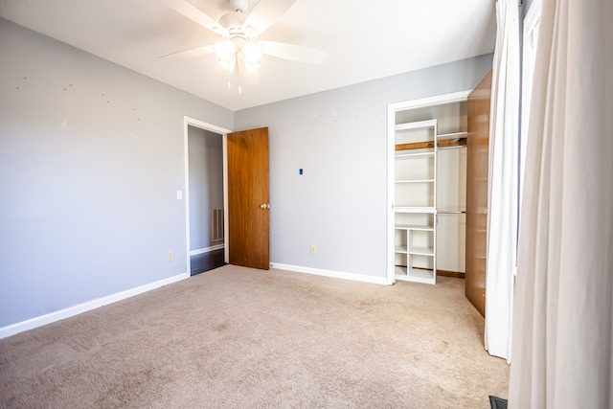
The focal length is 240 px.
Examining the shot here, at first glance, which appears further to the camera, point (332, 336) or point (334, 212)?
point (334, 212)

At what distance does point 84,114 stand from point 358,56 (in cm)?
275

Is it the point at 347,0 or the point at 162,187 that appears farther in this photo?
the point at 162,187

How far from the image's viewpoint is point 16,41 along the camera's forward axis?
6.26ft

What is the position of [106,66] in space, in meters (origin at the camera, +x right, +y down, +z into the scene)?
(-2.05, -1.41, 2.44)

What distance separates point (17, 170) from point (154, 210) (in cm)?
113

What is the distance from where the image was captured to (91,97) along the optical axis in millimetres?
2340

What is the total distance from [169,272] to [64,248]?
1.08 metres

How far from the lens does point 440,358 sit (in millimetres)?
1596

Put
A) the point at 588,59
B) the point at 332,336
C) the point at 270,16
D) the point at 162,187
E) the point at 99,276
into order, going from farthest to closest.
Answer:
the point at 162,187 > the point at 99,276 > the point at 332,336 > the point at 270,16 > the point at 588,59

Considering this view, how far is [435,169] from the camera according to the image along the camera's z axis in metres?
3.01

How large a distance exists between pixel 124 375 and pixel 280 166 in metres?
2.79

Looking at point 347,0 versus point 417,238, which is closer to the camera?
point 347,0

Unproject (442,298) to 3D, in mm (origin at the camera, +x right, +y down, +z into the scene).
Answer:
(1444, 1000, 2537)

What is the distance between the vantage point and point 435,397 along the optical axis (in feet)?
4.21

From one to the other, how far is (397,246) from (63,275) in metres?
3.73

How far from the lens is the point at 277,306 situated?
2.36m

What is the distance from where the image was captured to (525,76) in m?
1.66

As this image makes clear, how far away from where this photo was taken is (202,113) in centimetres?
346

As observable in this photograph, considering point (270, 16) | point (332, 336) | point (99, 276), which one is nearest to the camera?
point (270, 16)

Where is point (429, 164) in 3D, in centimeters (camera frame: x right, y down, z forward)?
(171, -56, 331)

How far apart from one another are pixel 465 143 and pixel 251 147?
2943mm

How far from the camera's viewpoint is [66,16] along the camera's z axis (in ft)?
6.07
